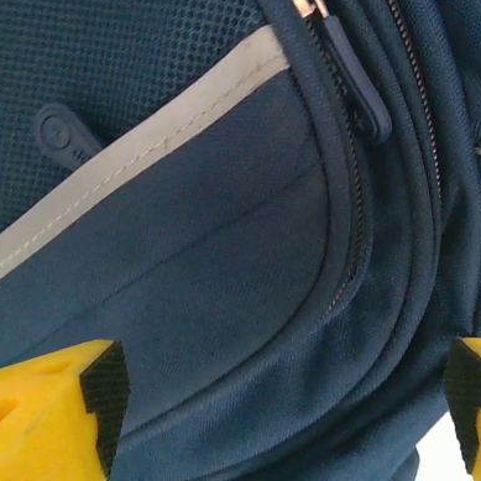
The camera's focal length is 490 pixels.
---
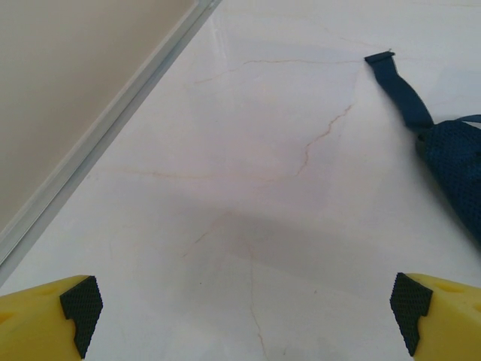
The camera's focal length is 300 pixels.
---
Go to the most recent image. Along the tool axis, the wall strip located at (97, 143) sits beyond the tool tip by 0.208 metres.
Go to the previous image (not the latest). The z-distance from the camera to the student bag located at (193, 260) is 0.113 metres.
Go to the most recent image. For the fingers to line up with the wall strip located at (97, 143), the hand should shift 0.145 metres left.
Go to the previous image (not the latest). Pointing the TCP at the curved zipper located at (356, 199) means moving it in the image up.
